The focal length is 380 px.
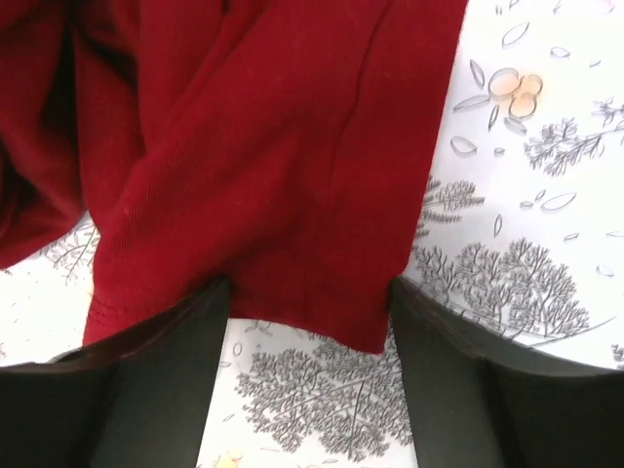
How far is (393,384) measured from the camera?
16.7 cm

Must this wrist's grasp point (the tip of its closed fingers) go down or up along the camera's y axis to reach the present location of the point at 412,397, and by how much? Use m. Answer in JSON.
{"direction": "down", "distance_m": 0.030}

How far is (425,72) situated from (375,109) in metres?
0.019

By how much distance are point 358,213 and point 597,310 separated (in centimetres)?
9.7

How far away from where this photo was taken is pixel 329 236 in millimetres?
141

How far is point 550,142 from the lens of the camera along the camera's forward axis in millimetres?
126

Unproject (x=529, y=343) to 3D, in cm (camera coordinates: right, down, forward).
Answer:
(8.6, 4.2, 15.0)

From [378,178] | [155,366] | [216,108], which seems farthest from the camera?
[378,178]

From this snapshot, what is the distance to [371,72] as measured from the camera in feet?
0.396

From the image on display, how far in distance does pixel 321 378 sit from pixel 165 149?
11.7 cm

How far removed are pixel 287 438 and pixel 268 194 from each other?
128 mm

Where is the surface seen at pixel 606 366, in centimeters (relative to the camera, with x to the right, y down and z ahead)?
(11.5, 5.0, 14.8)

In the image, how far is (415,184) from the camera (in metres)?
0.133

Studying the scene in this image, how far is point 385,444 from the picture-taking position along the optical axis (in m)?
0.178

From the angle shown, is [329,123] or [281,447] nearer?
[329,123]

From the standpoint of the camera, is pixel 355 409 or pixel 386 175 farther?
pixel 355 409

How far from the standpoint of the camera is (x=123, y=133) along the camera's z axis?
12.4 centimetres

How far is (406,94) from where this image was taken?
123mm

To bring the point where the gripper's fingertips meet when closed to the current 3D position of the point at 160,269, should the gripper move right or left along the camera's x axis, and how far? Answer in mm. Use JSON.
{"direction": "left", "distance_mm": 49}

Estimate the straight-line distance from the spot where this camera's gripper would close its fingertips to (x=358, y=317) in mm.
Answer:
23

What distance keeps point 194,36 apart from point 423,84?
0.234 ft

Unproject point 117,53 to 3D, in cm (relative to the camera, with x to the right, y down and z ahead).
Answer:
(-6.2, -5.9, 12.0)

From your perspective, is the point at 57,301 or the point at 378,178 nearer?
the point at 378,178

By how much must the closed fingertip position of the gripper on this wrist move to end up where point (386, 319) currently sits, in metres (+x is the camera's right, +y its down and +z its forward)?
(0.031, 0.013, 0.003)

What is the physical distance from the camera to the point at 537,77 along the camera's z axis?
0.121m

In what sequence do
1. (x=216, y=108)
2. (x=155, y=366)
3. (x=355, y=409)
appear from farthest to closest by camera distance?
(x=355, y=409), (x=216, y=108), (x=155, y=366)
